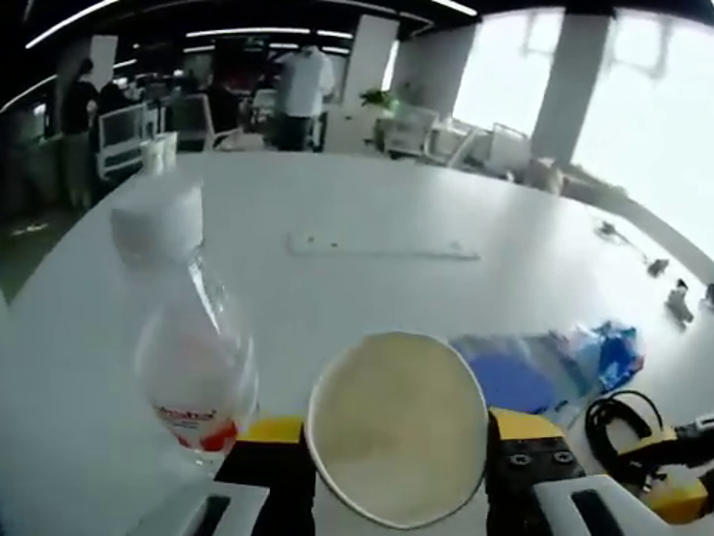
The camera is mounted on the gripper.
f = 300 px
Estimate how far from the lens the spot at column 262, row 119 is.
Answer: I'd estimate 2.90 m.
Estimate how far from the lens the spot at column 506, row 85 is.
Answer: I'd estimate 2.86 m.
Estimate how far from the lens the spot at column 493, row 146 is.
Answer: I'd estimate 1.93 m.
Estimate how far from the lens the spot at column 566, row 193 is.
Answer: I'd estimate 1.81 m.
